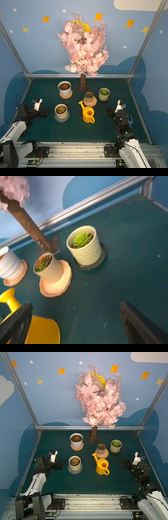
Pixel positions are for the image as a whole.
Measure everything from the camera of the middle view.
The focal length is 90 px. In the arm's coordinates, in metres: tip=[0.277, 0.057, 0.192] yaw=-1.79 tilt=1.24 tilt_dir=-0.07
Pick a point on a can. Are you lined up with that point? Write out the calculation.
Can: pixel (41, 330)
Where the gripper would land if lowered vertically: (106, 335)
Offset right in the picture ≈ -0.131 m
Offset up in the picture ≈ 0.005 m
Picture right, in the arm's axes = (cos(yaw), sin(yaw)) = (cos(-1.79), sin(-1.79)) = (-0.217, -0.976)
Picture up, in the arm's axes = (-sin(yaw), cos(yaw)) = (0.976, -0.217)
Move = offset right * picture right + offset up * picture up = -0.131 * (-0.217, -0.976) + 0.005 * (0.976, -0.217) = (0.033, 0.127) m
Goal = tip + move = (0.277, 0.057) + (0.033, 0.127) = (0.310, 0.184) m
Length of the move = sqrt(0.033^2 + 0.127^2) = 0.131 m
Lined up (within 0.02 m)? 0.131 >= 0.02, so no
